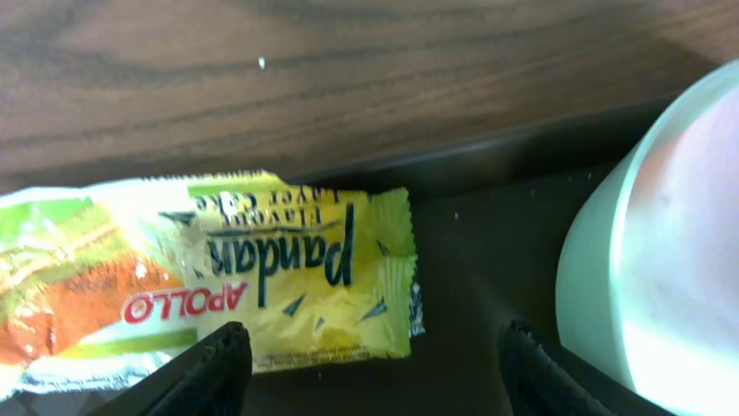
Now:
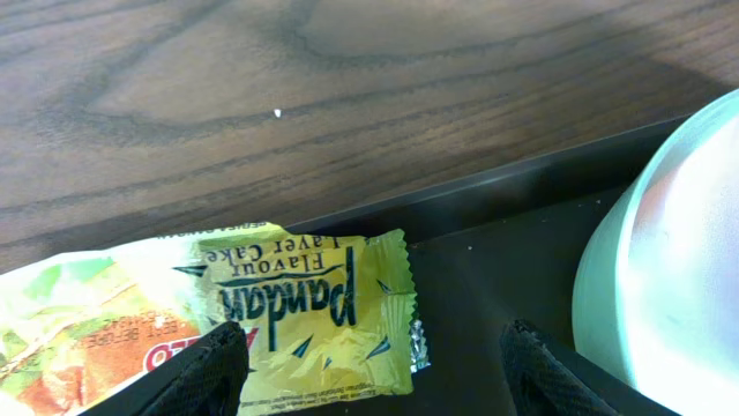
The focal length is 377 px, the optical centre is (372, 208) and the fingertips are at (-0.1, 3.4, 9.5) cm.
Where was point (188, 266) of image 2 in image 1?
[175, 213]
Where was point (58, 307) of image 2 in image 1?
[27, 249]
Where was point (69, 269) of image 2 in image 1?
[41, 208]
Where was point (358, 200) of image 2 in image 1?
[350, 157]
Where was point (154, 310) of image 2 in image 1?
[135, 258]
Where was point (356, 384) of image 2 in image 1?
[349, 345]
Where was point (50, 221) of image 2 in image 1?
[3, 163]
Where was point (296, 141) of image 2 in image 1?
[280, 95]
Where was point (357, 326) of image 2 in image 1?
[352, 287]
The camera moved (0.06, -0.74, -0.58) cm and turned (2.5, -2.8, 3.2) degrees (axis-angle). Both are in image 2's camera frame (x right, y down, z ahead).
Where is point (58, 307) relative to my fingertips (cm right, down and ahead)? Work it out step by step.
In image 1: (27, 249)
Lens distortion: too large to triangulate
Estimated depth ≈ 10.8 cm
Right of the camera ≈ -9.2 cm
Down from the camera ≈ 2.9 cm
Offset = (right, down, depth) - fingertips = (-9.2, 2.9, 10.8) - (-0.1, 3.4, 9.5) = (-9.1, -0.5, 1.3) cm
Between the fingers? no
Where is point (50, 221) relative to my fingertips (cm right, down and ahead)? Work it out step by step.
In image 1: (3, 163)
Lens distortion: small
Corrected for the turn = (3, 163) rotated by (-2.5, 2.8, -3.2) degrees = (37, 200)
Shift in y = 200 - 221 = -21 px
Pixels from centre = 200 - 208 = -8 px
Depth = (focal length × move down - pixels from centre × move ahead) / shift = (377 × (-0.74) - (-8) × (-0.58)) / (-21) = (-278.98 - 4.64) / (-21) = -283.62 / (-21) = 13.5 cm
Right of the camera ≈ -11.7 cm
Down from the camera ≈ 0.5 cm
Offset = (right, down, depth) - fingertips = (-11.7, 0.5, 13.5) - (-0.1, 3.4, 9.5) = (-11.6, -2.9, 4.0) cm
Between the fingers? no
